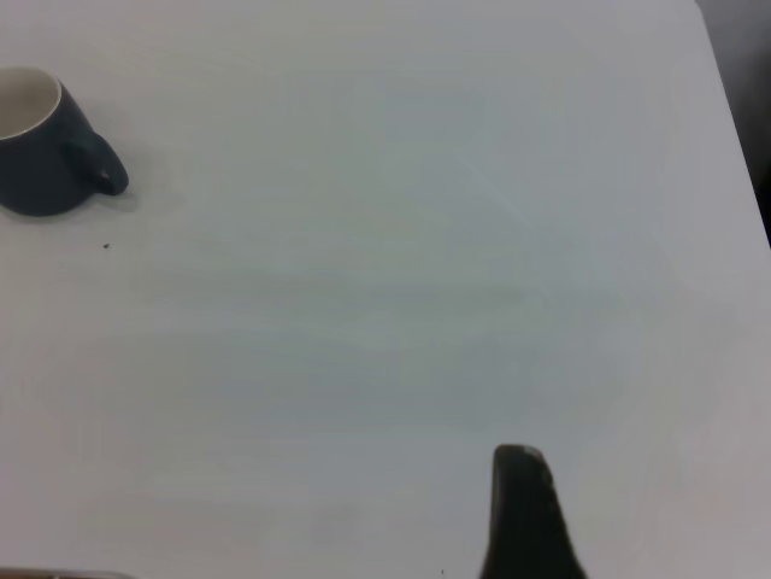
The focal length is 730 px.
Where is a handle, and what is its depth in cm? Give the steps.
Location: (89, 153)
Endpoints: (77, 136), (116, 193)
Apparent size = sqrt((116 - 77)^2 + (193 - 136)^2) = 69 px
Real size ≈ 5.5 cm
Distance = focal length * real size / apparent size = 730 * 5.5 / 69 = 58.2 cm
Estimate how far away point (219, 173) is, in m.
0.611
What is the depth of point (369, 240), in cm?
57.2
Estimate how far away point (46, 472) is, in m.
0.479
